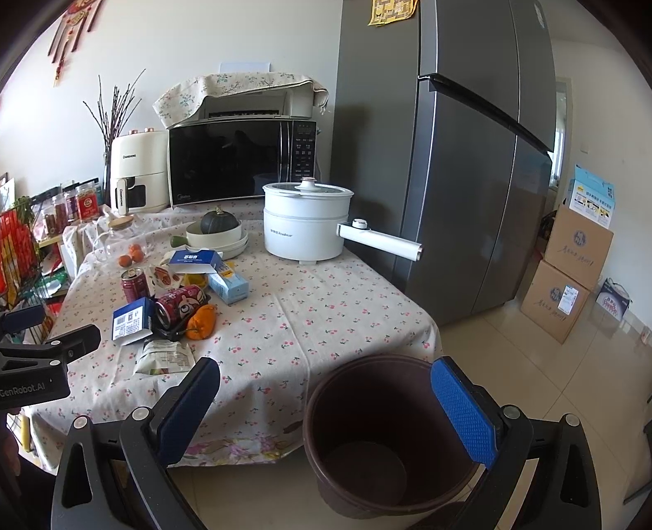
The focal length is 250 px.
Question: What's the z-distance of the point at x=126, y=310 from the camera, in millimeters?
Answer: 317mm from the camera.

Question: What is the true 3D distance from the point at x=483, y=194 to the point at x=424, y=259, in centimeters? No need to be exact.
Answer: 29cm

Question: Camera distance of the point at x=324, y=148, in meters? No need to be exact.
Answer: Its depth is about 1.05m.

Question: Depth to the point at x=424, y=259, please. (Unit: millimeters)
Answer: Around 656mm.

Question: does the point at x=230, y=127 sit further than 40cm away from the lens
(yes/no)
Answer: Yes.

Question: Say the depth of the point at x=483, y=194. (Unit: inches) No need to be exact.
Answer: 26in or so.

